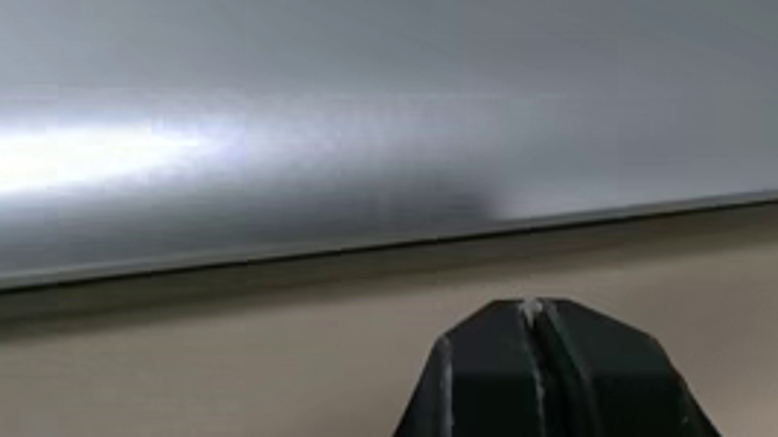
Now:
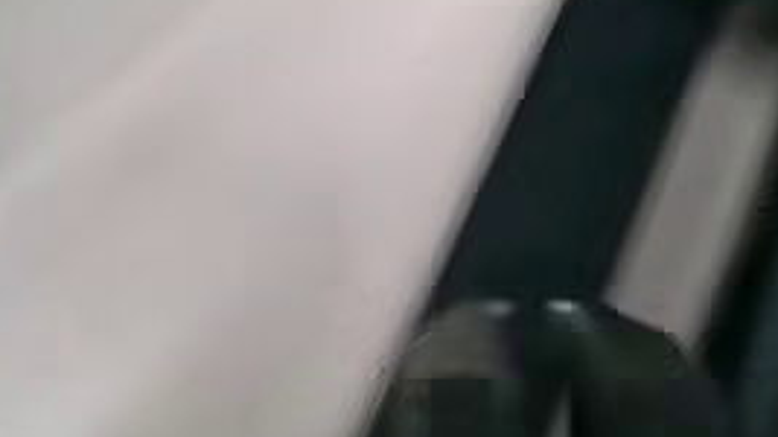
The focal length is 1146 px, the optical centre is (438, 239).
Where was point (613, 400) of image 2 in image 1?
on the gripper
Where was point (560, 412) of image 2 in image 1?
on the gripper
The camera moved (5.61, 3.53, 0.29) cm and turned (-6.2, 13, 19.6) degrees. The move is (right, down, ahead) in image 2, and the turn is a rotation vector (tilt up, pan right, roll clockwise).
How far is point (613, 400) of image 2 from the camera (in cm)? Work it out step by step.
Match in image 1: it moves with the camera, so can't triangulate
Depth ≈ 7.6 cm
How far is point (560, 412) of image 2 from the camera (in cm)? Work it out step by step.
Match in image 1: it moves with the camera, so can't triangulate
Depth ≈ 7.7 cm
